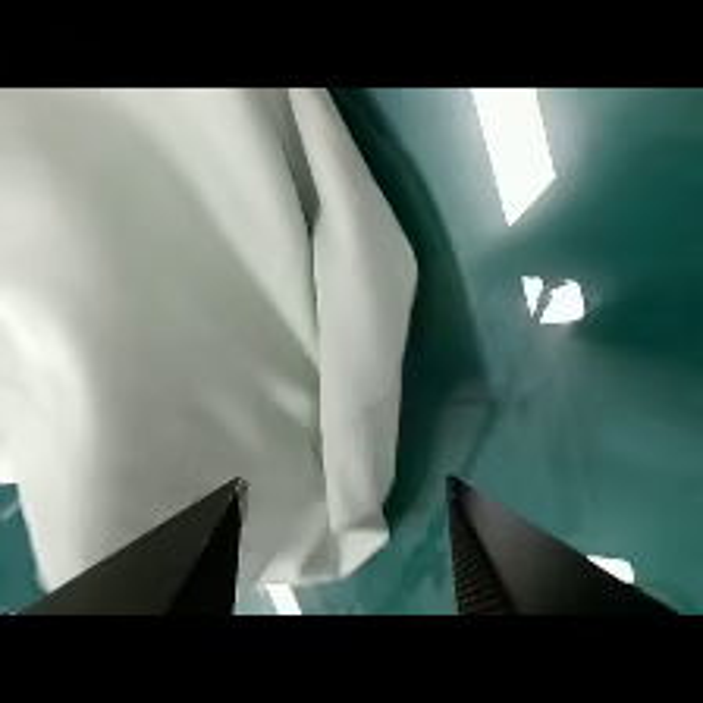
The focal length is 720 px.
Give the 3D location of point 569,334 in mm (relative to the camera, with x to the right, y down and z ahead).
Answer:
(71, -15, 193)

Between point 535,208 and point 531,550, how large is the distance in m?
0.098

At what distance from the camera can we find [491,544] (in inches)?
5.06

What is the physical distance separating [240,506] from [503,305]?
0.095 m

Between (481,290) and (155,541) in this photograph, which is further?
(481,290)

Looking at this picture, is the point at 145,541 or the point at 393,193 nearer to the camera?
the point at 145,541

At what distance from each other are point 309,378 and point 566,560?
10.9cm

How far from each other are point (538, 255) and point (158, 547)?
12.4 centimetres

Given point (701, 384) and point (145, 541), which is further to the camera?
point (701, 384)

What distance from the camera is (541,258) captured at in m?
0.189

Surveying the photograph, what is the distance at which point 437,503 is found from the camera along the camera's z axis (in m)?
0.246

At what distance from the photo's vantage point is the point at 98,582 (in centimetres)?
11.4

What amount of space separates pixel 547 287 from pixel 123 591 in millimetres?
136

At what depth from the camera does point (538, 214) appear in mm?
184

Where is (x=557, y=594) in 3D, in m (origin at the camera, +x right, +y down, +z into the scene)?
(0.038, 0.031, 0.108)

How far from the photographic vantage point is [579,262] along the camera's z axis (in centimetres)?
18.4

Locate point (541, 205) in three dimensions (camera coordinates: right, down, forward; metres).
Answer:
(0.060, -0.047, 0.182)

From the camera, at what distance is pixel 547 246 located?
18.6 cm

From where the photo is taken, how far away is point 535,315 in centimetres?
19.6

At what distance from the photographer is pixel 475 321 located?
8.16 inches

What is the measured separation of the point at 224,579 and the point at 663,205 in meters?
0.130
